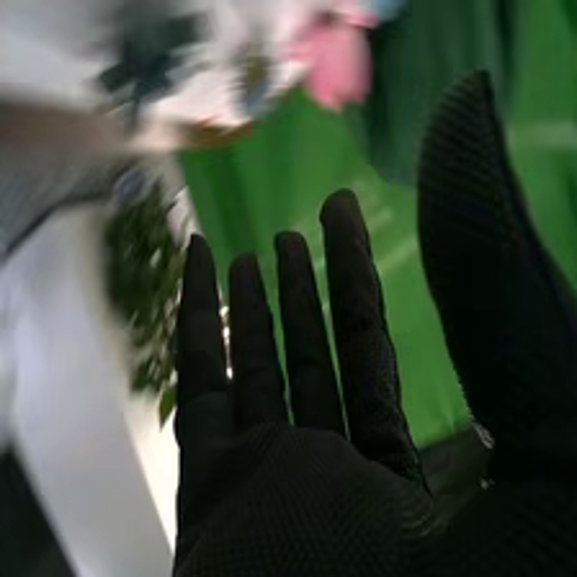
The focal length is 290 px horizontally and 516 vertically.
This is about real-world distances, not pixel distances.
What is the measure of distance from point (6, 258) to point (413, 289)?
2567 millimetres

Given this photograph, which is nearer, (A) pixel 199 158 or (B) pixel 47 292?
(A) pixel 199 158

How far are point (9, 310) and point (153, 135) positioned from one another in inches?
101.11

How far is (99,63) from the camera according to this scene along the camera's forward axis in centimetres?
12.8

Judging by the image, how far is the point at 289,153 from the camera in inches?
50.00

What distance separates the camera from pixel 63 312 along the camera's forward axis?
2.013 m

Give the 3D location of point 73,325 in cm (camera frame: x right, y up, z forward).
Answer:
(-153.0, -15.5, 202.6)

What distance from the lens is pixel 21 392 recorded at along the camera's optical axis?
2.068 meters

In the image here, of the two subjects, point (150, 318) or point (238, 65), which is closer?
point (238, 65)

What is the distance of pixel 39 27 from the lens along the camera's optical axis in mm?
100

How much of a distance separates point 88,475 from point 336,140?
224.4 cm

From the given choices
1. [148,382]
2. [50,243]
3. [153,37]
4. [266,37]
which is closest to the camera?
[153,37]

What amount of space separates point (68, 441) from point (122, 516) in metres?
0.498

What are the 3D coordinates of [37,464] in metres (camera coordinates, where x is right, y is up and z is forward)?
(-1.876, -0.742, 2.133)

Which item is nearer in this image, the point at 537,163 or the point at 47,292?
the point at 537,163

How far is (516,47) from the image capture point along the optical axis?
2.747ft

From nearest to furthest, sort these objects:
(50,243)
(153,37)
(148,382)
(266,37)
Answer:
(153,37) → (266,37) → (50,243) → (148,382)

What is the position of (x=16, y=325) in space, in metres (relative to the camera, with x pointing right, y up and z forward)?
(-1.916, -0.154, 2.015)

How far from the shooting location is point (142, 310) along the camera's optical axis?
2.432 metres

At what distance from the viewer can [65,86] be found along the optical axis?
125mm

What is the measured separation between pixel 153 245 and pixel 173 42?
2721 mm

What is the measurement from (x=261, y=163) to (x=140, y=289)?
1642mm

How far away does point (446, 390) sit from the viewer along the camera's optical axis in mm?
1296
